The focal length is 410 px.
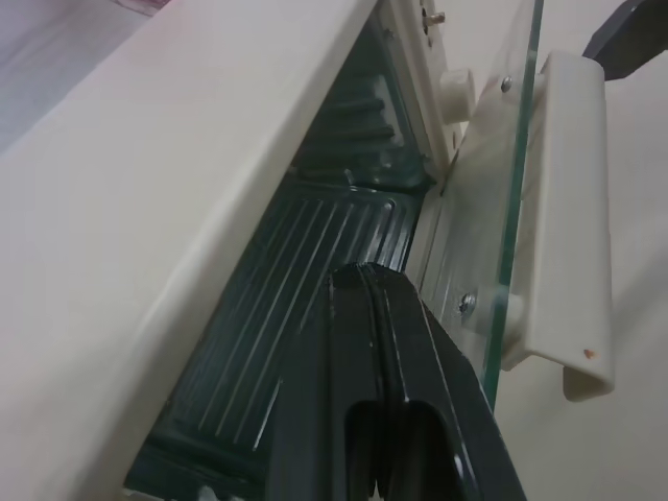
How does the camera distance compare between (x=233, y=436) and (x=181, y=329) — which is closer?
(x=181, y=329)

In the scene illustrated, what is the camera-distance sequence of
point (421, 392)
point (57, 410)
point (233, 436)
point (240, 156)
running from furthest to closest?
point (233, 436)
point (240, 156)
point (57, 410)
point (421, 392)

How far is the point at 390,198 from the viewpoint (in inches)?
12.91

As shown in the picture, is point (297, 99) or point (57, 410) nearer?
point (57, 410)

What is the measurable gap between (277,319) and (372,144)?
14.5 cm

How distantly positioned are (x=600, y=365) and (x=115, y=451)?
10.7cm

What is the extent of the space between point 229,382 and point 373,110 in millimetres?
204

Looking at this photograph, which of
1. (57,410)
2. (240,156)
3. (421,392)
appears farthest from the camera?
(240,156)

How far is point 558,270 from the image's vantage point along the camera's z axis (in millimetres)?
106

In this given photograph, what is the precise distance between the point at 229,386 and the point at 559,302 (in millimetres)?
211

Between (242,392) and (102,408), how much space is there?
7.17 inches

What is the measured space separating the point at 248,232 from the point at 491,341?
7.0cm

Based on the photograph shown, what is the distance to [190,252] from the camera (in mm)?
104

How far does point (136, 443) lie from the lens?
0.088 metres

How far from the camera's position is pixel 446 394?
0.059m

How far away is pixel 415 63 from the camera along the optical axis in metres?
0.239

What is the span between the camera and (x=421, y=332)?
68mm

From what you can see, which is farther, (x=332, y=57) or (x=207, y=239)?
(x=332, y=57)

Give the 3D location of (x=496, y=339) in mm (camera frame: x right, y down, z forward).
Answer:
(39, 21, 99)

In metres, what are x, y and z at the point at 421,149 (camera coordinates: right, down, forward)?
(0.062, -0.073, 0.295)

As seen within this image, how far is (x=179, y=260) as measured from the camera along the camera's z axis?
0.103 meters

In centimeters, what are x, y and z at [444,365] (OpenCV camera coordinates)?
(1.7, 1.8, 6.4)

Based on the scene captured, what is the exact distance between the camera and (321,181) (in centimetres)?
35.0
